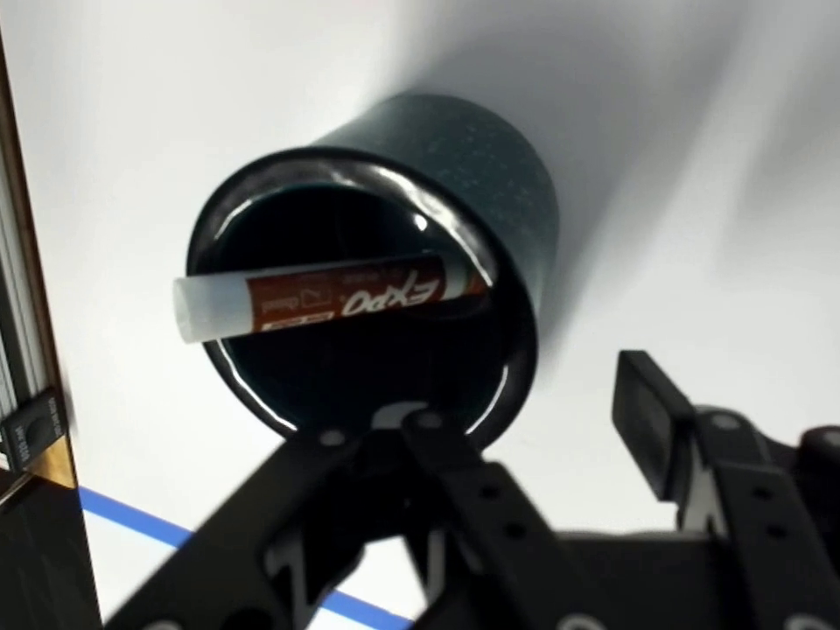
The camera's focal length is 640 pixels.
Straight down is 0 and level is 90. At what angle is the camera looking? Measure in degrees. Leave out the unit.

34

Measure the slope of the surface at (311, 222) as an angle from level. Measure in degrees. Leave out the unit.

87

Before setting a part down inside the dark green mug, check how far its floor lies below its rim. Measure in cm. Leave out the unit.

8.8

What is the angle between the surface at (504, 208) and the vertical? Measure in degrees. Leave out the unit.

5

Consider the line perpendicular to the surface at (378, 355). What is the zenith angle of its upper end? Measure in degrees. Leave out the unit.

84

